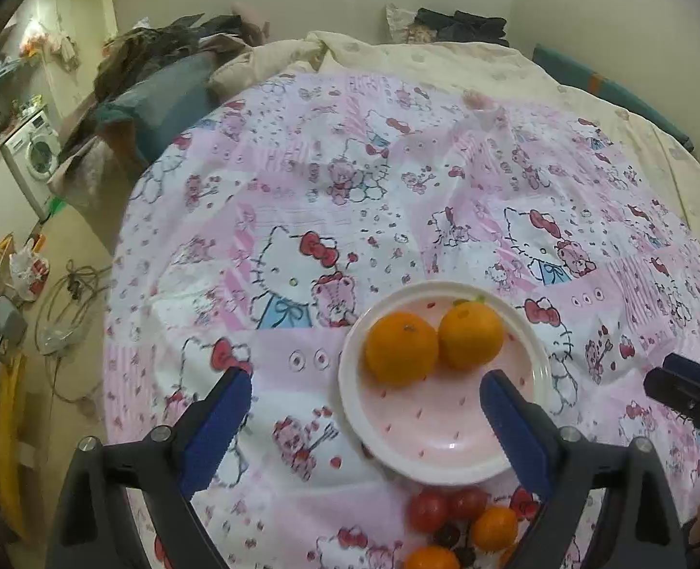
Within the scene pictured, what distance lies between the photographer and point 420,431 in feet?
0.754

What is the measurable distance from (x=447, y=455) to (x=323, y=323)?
165mm

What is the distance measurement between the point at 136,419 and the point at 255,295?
193 millimetres

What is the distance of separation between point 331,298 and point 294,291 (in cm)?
3.8

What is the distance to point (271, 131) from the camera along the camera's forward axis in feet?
1.489

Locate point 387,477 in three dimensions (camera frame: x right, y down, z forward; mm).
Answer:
(28, 153, 200)

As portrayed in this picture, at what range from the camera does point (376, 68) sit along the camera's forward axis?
2.038 ft

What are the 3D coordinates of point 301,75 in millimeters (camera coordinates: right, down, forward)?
(-120, -486, 564)

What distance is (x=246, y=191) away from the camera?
35.0cm

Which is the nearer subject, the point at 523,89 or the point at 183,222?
the point at 183,222

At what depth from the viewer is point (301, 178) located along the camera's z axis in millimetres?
382

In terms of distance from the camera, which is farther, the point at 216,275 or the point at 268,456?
the point at 216,275

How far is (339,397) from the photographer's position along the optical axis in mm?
242

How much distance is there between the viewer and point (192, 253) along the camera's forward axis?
1.003ft

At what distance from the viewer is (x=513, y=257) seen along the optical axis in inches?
13.06

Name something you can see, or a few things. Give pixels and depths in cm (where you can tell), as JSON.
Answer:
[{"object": "washing machine", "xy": [32, 148]}, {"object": "cream duvet", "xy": [460, 66], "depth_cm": 84.0}, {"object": "pink cloth", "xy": [315, 211], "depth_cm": 36.8}]

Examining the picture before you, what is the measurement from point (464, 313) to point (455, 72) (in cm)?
99.2

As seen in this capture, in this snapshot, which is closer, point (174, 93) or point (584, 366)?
point (584, 366)
